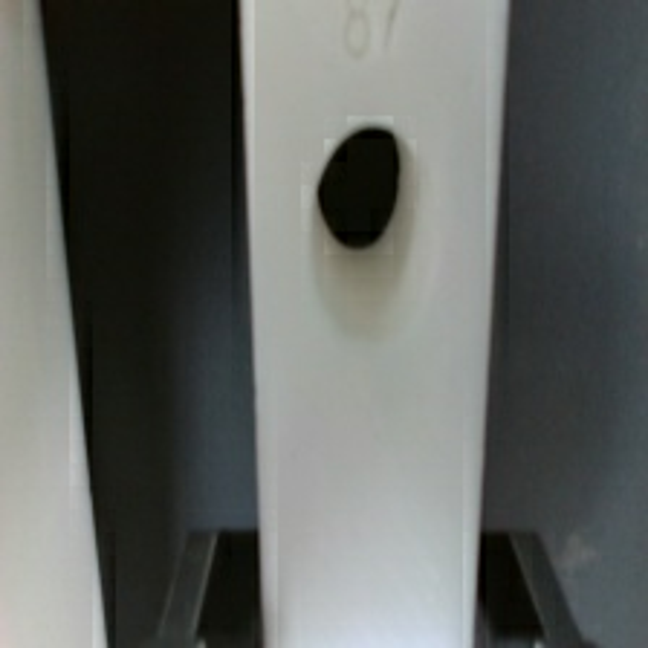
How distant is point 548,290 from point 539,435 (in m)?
0.018

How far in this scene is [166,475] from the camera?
9.8 centimetres

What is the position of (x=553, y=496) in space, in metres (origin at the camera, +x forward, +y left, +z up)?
(0.098, -0.048, -0.021)

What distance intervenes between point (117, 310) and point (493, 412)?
0.078m

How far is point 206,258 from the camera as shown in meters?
0.090

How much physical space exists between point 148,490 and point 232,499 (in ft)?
0.059

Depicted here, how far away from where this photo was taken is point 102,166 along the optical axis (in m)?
0.088

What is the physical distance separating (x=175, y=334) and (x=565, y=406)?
8.0 cm

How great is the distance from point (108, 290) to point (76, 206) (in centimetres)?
1.2

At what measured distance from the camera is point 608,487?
97 mm

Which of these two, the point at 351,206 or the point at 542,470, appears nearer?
the point at 351,206

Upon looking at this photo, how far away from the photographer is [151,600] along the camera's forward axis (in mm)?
103

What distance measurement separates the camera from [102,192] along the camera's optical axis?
0.290ft

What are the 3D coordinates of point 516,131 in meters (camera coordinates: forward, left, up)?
(0.086, -0.035, 0.020)

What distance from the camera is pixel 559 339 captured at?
0.303 ft

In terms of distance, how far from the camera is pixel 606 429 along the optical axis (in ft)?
0.313

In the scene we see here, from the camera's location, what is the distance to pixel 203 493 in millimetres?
98

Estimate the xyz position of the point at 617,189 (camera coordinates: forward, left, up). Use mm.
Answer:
(87, -55, 14)
